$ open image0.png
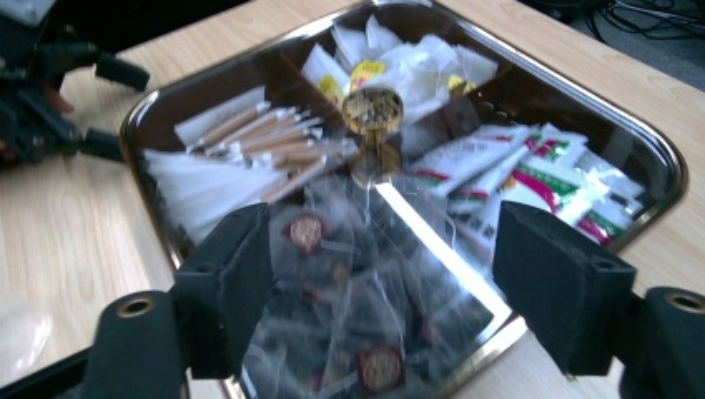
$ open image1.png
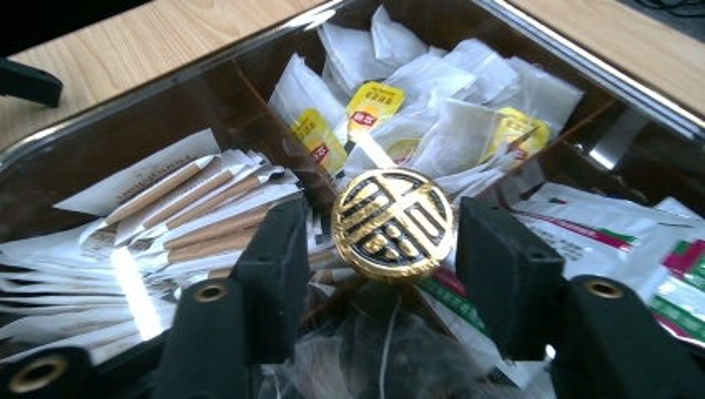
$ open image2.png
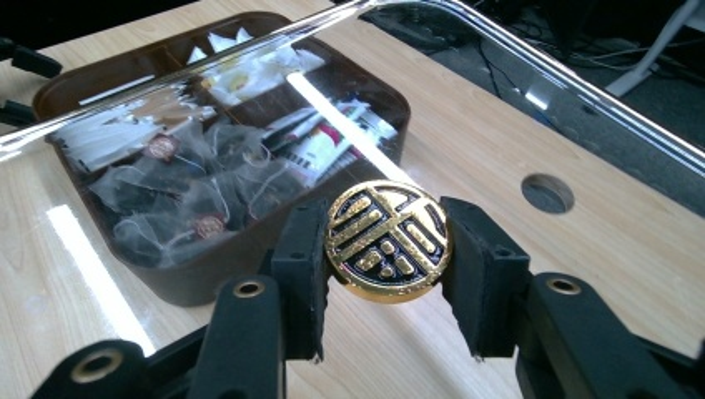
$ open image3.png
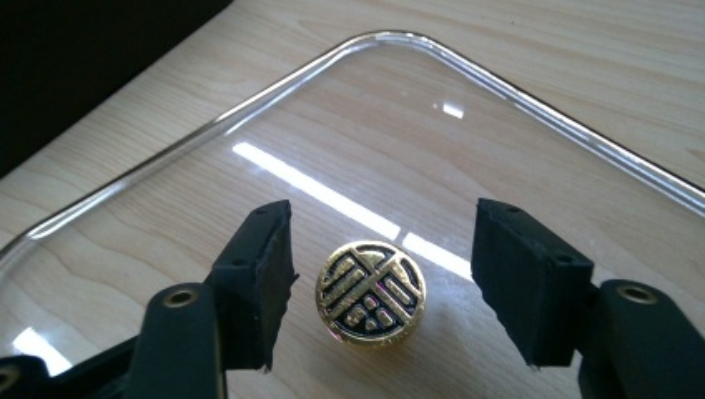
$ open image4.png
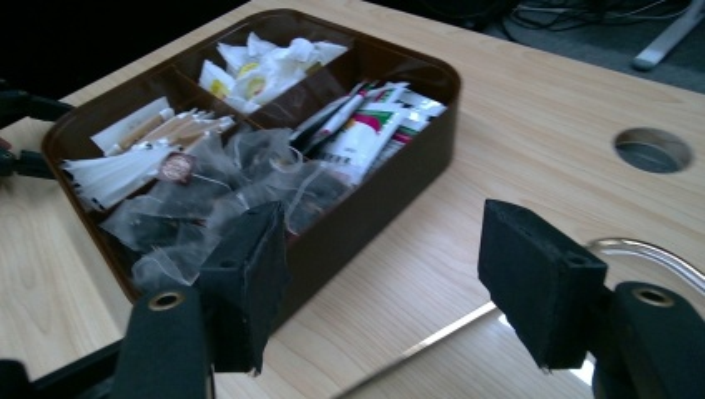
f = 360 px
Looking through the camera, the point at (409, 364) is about 20.1 centimetres away.
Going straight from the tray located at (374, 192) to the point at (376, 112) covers 7.7 centimetres.
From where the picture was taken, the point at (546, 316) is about 7.2 centimetres away.
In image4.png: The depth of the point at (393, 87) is 29.4 centimetres.
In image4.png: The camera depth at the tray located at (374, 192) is 22.1 centimetres.
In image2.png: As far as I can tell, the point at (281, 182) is 26.9 centimetres from the camera.
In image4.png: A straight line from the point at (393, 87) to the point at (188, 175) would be 17.0 centimetres long.
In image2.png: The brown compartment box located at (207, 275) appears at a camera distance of 24.0 centimetres.
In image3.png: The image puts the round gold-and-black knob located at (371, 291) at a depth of 10.9 centimetres.
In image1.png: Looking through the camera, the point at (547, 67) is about 17.2 centimetres away.
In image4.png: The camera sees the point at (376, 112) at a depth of 26.8 centimetres.
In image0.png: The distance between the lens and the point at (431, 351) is 15.7 centimetres.
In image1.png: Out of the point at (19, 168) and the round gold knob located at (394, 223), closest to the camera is the round gold knob located at (394, 223).
